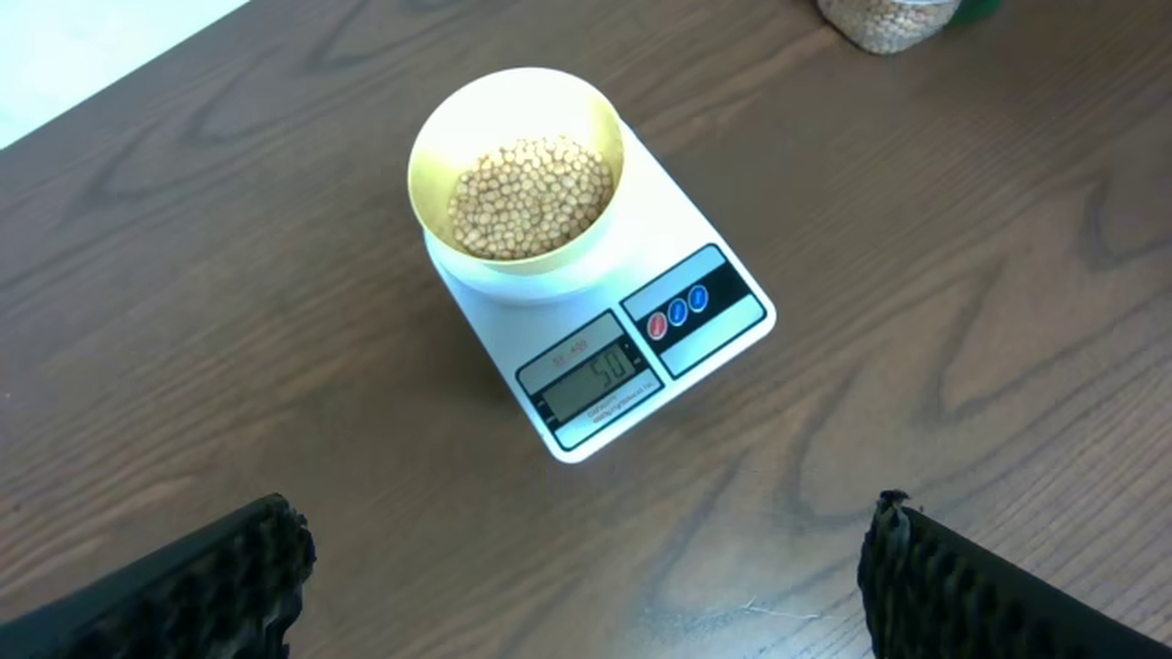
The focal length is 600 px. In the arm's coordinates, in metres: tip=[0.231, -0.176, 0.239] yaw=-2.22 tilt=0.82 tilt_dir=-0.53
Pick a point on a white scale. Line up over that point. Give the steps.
White scale: pixel (705, 313)
Spot straight below the gripper: (641, 549)
Error right in the image ≈ 0.040 m
Error up in the image ≈ 0.128 m
Image right, in the arm's axes = (cos(yaw), sin(yaw)) = (cos(-2.22), sin(-2.22)) = (-0.605, -0.797)
Image up, in the arm's axes = (-sin(yaw), cos(yaw)) = (0.797, -0.605)
Move = error right × image right + error up × image up = 0.040 × (-0.605, -0.797) + 0.128 × (0.797, -0.605) = (0.078, -0.109) m
Goal = tip + move = (0.231, -0.176) + (0.078, -0.109) = (0.309, -0.285) m
Distance to move = √(0.078² + (-0.109)²) = 0.134 m
Lined up before the move (within 0.02 m)? 0.134 ≥ 0.02, so no
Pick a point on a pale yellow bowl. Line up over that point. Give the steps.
Pale yellow bowl: pixel (531, 105)
Spot straight below the gripper: (641, 549)
Error right in the image ≈ -0.056 m
Error up in the image ≈ 0.240 m
Image right, in the arm's axes = (cos(yaw), sin(yaw)) = (cos(-2.22), sin(-2.22)) = (-0.605, -0.797)
Image up, in the arm's axes = (-sin(yaw), cos(yaw)) = (0.797, -0.605)
Move = error right × image right + error up × image up = -0.056 × (-0.605, -0.797) + 0.240 × (0.797, -0.605) = (0.225, -0.101) m
Goal = tip + move = (0.231, -0.176) + (0.225, -0.101) = (0.456, -0.277) m
Distance to move = √(0.225² + (-0.101)²) = 0.247 m
Lined up before the move (within 0.02 m)? 0.247 ≥ 0.02, so no
